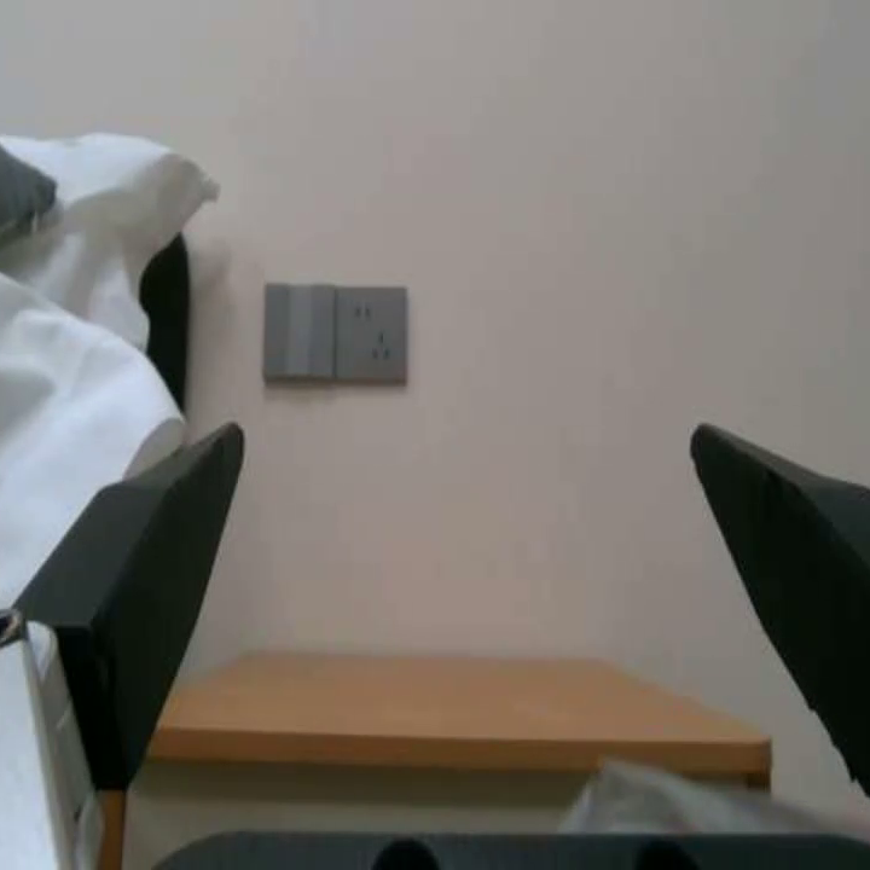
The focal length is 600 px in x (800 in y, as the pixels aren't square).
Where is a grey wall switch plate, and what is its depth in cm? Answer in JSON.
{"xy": [370, 312], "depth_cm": 73.9}
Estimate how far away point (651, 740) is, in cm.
32.6
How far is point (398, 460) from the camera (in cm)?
72.1
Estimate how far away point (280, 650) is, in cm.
69.2
